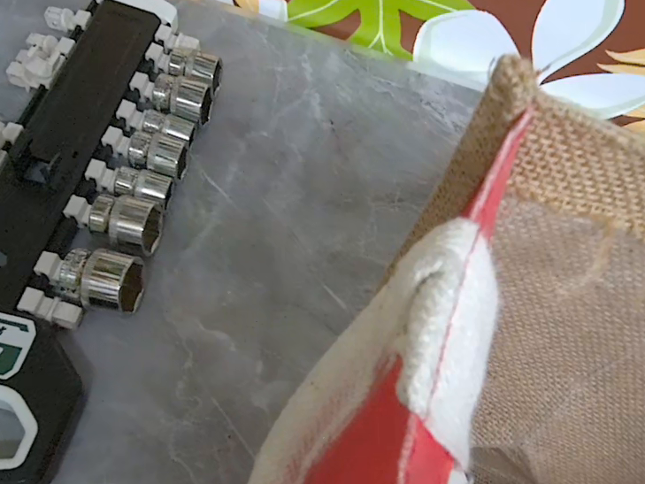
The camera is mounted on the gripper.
Report the depth value at point 298,245. Give it in m. -> 0.388
Determine the distance from point 274,396 to point 298,245. Give it in m. -> 0.097
Which one is less deep in the scene, point 274,396 or point 413,19? -> point 274,396
What is the distance between the camera and point 149,3? Give it in m. -> 0.447
For this image, is the camera closer to point 572,83 or not, when compared with point 339,281? -> no
Say the depth of point 48,143. Give it in m. -> 0.369
how far point 413,19 from point 339,281
Give it in m. -> 0.245
In the actual world, point 48,143 is how far from point 149,3? Give it in m. -> 0.133
